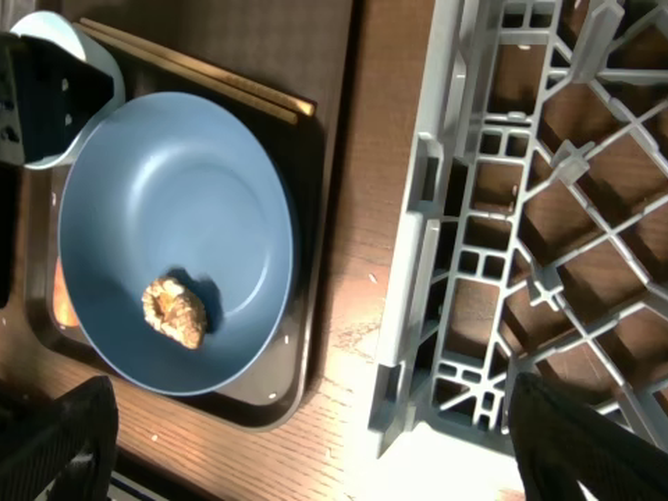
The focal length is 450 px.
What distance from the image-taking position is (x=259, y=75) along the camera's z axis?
1.034ft

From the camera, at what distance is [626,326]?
0.798ft

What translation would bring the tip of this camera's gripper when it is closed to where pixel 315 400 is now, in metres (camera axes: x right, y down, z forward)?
(-0.010, 0.071, 0.224)

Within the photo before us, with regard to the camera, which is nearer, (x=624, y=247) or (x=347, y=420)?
(x=624, y=247)

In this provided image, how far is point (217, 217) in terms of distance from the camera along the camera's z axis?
13.08 inches

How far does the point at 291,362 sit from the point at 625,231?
21.8 cm

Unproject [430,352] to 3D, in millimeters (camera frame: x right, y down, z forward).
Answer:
(57, 60, 268)

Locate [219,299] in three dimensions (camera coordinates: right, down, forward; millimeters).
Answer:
(-86, 37, 337)

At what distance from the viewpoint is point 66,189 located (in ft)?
1.068

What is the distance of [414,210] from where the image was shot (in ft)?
0.604

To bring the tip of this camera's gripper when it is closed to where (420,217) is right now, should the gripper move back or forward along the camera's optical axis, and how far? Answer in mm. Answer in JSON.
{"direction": "forward", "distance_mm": 87}

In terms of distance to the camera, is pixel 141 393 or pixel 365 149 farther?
pixel 141 393

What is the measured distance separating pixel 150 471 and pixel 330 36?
1.243 feet

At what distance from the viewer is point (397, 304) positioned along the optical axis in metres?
0.187

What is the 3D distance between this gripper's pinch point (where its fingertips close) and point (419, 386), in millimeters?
167

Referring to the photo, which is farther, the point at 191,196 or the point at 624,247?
the point at 191,196

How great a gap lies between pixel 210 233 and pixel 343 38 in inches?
6.46

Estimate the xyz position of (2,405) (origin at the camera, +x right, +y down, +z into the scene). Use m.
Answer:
(-0.333, 0.156, 0.438)

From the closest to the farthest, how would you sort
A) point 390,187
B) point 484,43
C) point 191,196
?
1. point 484,43
2. point 390,187
3. point 191,196

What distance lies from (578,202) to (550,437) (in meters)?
0.198

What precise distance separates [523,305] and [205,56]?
0.915 feet

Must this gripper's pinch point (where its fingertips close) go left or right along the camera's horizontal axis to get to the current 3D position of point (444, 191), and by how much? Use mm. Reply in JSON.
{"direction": "right", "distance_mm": 55}

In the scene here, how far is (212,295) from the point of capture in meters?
0.338

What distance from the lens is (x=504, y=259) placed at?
255 millimetres

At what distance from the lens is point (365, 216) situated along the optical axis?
0.296 m

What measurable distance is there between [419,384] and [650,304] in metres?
0.119

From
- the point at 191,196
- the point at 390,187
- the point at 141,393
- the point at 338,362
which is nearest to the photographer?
the point at 390,187
